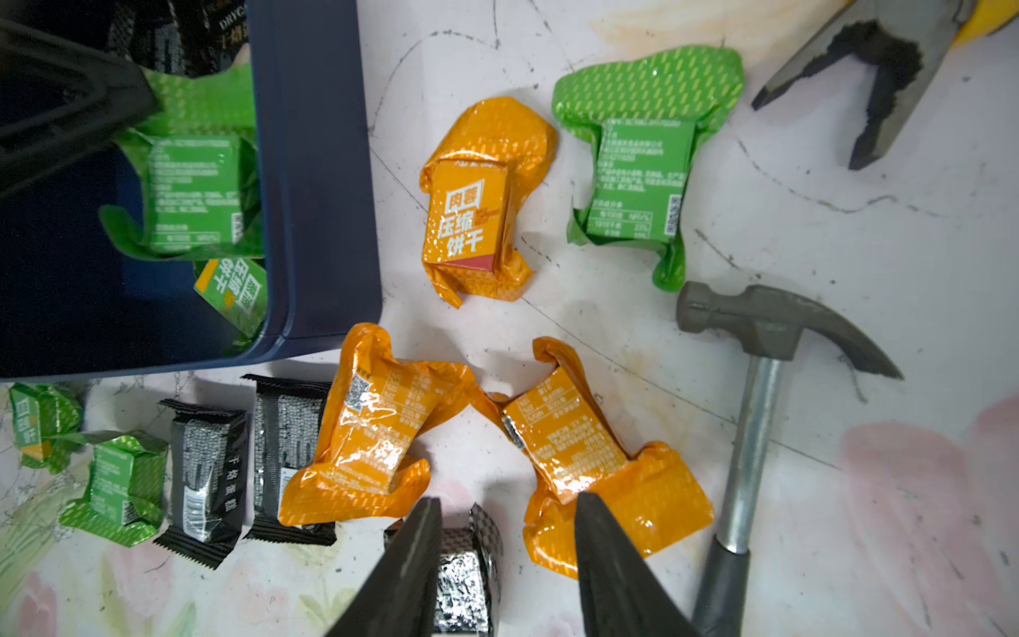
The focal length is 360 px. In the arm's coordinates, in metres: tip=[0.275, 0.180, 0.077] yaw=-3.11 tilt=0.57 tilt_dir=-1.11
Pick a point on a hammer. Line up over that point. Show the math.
Hammer: at (766, 315)
Spot straight below the gripper: (536, 457)
Error right in the picture: about 0.079 m
Error up in the picture: about 0.053 m
Picture right, in the arm's axes = (cos(yaw), sin(yaw)) = (cos(-3.11), sin(-3.11)) = (-1.000, -0.032)
Picture up, in the arm's axes = (-sin(yaw), cos(yaw)) = (0.032, -1.000)
Move = error right * picture right + error up * picture up = 0.079 * (-1.000, -0.032) + 0.053 * (0.032, -1.000) = (-0.077, -0.056) m
Target = tip + move = (0.275, 0.180) + (-0.077, -0.056) = (0.198, 0.124) m
Distance to move = sqrt((-0.077)^2 + (-0.056)^2) = 0.095 m
Lined up to begin with (within 0.02 m)? 0.095 >= 0.02, so no
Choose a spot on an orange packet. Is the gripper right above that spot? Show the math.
Orange packet: at (490, 162)
Spot straight below the gripper: (536, 457)
Error right in the picture: about -0.019 m
Error up in the picture: about 0.112 m
Picture right, in the arm's axes = (cos(yaw), sin(yaw)) = (cos(-3.11), sin(-3.11)) = (-1.000, -0.032)
Picture up, in the arm's axes = (-sin(yaw), cos(yaw)) = (0.032, -1.000)
Move = error right * picture right + error up * picture up = -0.019 * (-1.000, -0.032) + 0.112 * (0.032, -1.000) = (0.023, -0.111) m
Target = tip + move = (0.275, 0.180) + (0.023, -0.111) = (0.298, 0.069) m
Distance to move = sqrt(0.023^2 + (-0.111)^2) = 0.113 m
Lined up (within 0.02 m)? 0.113 >= 0.02, so no
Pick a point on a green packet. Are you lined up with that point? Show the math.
Green packet: at (645, 109)
Spot straight below the gripper: (536, 457)
Error right in the picture: about 0.042 m
Error up in the picture: about 0.126 m
Picture right, in the arm's axes = (cos(yaw), sin(yaw)) = (cos(-3.11), sin(-3.11)) = (-1.000, -0.032)
Picture up, in the arm's axes = (-sin(yaw), cos(yaw)) = (0.032, -1.000)
Move = error right * picture right + error up * picture up = 0.042 * (-1.000, -0.032) + 0.126 * (0.032, -1.000) = (-0.038, -0.127) m
Target = tip + move = (0.275, 0.180) + (-0.038, -0.127) = (0.237, 0.053) m
Distance to move = sqrt((-0.038)^2 + (-0.127)^2) = 0.133 m
Lined up (within 0.02 m)? 0.133 >= 0.02, so no
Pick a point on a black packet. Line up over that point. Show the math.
Black packet: at (210, 430)
Spot straight below the gripper: (536, 457)
Error right in the picture: about -0.174 m
Error up in the picture: about -0.003 m
Picture right, in the arm's axes = (cos(yaw), sin(yaw)) = (cos(-3.11), sin(-3.11)) = (-1.000, -0.032)
Picture up, in the arm's axes = (-sin(yaw), cos(yaw)) = (0.032, -1.000)
Move = error right * picture right + error up * picture up = -0.174 * (-1.000, -0.032) + (-0.003) * (0.032, -1.000) = (0.174, 0.009) m
Target = tip + move = (0.275, 0.180) + (0.174, 0.009) = (0.449, 0.189) m
Distance to move = sqrt(0.174^2 + 0.009^2) = 0.174 m
Lined up to begin with (within 0.02 m)? 0.174 >= 0.02, so no
